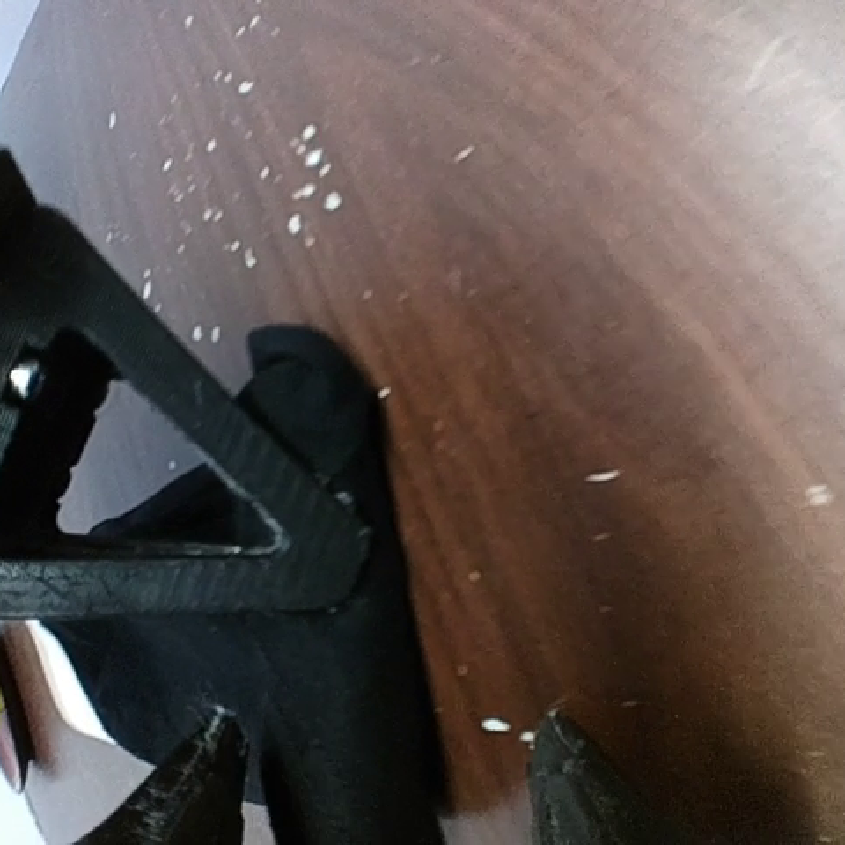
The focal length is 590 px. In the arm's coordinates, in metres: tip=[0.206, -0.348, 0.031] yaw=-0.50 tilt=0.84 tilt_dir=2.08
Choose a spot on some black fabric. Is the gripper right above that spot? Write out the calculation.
Black fabric: at (326, 694)
Going straight down, the gripper lands at: (457, 709)
Gap right in the image ≈ -0.018 m
Gap up in the image ≈ 0.004 m
Image right, in the arm's axes = (cos(yaw), sin(yaw)) = (cos(-0.50), sin(-0.50)) = (0.878, -0.479)
Image up, in the arm's axes = (-sin(yaw), cos(yaw)) = (0.479, 0.878)
Move = gap right × image right + gap up × image up = -0.018 × (0.878, -0.479) + 0.004 × (0.479, 0.878) = (-0.014, 0.012) m
Goal = tip + move = (0.206, -0.348) + (-0.014, 0.012) = (0.192, -0.336) m
Distance to move = √((-0.014)² + 0.012²) = 0.018 m
Lined up (within 0.02 m)? 0.018 < 0.02, so yes
